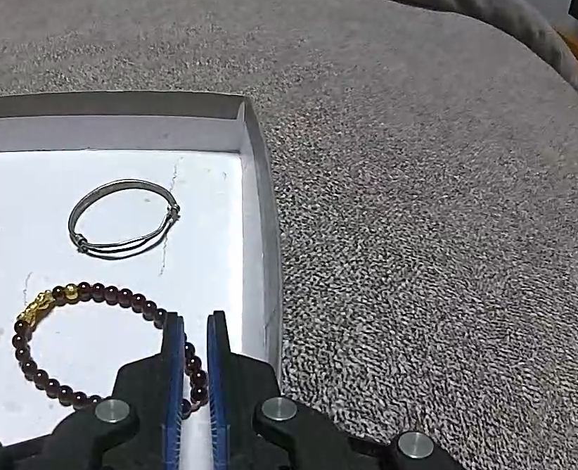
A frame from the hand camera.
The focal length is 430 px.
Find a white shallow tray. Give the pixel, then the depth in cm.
(261, 212), 17.0 cm

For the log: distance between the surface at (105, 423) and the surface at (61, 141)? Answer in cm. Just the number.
19.4

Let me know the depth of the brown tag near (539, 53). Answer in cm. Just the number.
brown tag not visible

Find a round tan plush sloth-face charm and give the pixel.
no round tan plush sloth-face charm in view

